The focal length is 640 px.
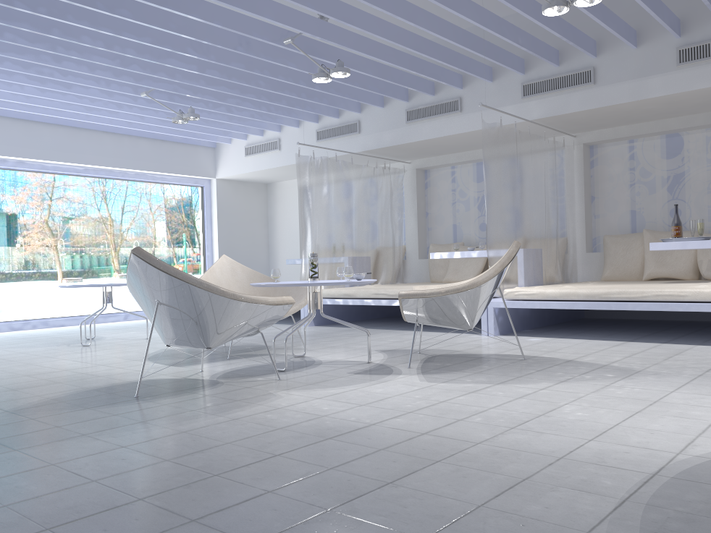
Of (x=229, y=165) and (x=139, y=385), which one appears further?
(x=229, y=165)

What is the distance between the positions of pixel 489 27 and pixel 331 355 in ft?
9.31

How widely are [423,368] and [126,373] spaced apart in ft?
6.04

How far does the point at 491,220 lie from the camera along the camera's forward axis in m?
5.57

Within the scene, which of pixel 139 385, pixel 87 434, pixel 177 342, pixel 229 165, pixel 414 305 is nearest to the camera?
pixel 87 434

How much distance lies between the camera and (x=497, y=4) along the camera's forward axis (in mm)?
6115

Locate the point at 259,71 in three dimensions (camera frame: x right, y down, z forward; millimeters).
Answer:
(-895, -1825, 6005)

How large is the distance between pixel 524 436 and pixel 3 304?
859 centimetres

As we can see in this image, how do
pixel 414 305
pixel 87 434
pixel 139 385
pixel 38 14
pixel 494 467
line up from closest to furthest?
pixel 494 467 < pixel 87 434 < pixel 139 385 < pixel 414 305 < pixel 38 14

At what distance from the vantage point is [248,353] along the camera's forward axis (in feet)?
15.8

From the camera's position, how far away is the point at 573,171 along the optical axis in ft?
22.7

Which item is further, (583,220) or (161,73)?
(583,220)

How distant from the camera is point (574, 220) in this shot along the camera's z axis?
6.91 meters

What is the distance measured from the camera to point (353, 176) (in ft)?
24.8

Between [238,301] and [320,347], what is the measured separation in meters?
1.86

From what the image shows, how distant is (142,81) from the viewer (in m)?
6.25

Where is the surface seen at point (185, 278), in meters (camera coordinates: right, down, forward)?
(-0.84, 0.06, 3.19)

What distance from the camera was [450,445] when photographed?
86.2 inches

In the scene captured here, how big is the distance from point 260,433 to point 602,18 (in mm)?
4247

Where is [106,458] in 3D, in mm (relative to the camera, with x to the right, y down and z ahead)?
(-838, 646, 2159)

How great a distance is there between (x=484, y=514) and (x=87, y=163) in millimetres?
7649

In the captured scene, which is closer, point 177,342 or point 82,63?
point 177,342

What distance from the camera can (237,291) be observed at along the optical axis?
16.9 feet
